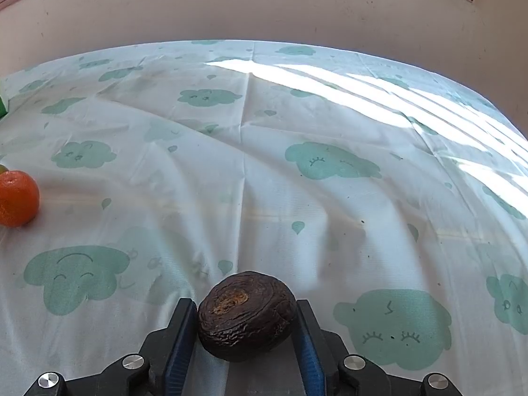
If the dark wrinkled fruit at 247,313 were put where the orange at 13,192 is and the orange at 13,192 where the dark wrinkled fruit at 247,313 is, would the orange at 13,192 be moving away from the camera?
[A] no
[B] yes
A

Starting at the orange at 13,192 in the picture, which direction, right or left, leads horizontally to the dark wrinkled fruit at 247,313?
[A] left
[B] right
B

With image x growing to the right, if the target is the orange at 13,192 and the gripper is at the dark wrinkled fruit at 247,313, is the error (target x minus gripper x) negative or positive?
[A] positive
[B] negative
B

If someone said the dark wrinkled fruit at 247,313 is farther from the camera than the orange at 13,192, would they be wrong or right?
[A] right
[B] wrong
B

